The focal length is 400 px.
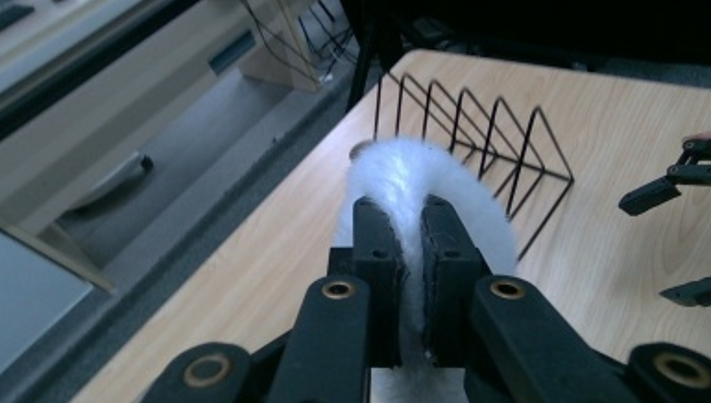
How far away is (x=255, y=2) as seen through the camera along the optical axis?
150.4cm

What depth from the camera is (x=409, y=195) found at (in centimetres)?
11.4

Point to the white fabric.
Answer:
(401, 167)

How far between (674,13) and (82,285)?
203.7cm

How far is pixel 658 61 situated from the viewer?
126.6 cm

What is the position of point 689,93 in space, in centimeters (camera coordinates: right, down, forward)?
(40.9, -13.2, 48.3)

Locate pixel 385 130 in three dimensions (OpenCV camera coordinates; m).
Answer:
(0.045, -0.107, 0.607)

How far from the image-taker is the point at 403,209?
10.6 cm

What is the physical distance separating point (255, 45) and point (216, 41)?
0.169 metres

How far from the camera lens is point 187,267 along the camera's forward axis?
139.4cm

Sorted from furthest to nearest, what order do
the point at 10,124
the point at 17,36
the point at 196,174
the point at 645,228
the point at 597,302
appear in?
the point at 196,174 > the point at 17,36 > the point at 10,124 > the point at 645,228 > the point at 597,302

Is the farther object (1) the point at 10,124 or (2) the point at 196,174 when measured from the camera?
(2) the point at 196,174

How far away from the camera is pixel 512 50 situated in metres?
1.567

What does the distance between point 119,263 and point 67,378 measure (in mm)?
410

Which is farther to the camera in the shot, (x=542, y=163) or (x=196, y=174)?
(x=196, y=174)

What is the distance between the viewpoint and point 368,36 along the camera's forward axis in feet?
4.879

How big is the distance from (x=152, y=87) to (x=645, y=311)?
1.425 metres

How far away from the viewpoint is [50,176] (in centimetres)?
119.6
